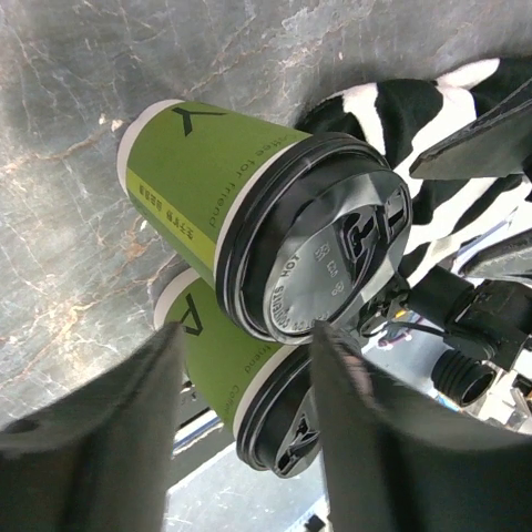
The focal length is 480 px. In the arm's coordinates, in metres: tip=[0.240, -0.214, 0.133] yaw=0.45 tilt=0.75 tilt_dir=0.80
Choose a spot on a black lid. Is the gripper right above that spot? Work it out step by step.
Black lid: at (277, 438)
Going straight down, the gripper lands at: (67, 186)
Gap right in the picture: about 0.029 m
Gap up in the picture: about -0.101 m
Picture right, in the arm's axes = (cos(yaw), sin(yaw)) = (cos(0.45), sin(0.45)) = (0.900, 0.435)
Picture up, in the arm's axes = (-sin(yaw), cos(yaw)) = (-0.435, 0.900)
Move = gap right * picture right + gap up * picture up = 0.029 * (0.900, 0.435) + (-0.101) * (-0.435, 0.900) = (0.070, -0.078) m
Target = tip + move = (0.240, -0.214) + (0.070, -0.078) = (0.310, -0.292) m
Length of the move = sqrt(0.070^2 + (-0.078)^2) = 0.105 m
Lined up (within 0.02 m)? 0.105 >= 0.02, so no
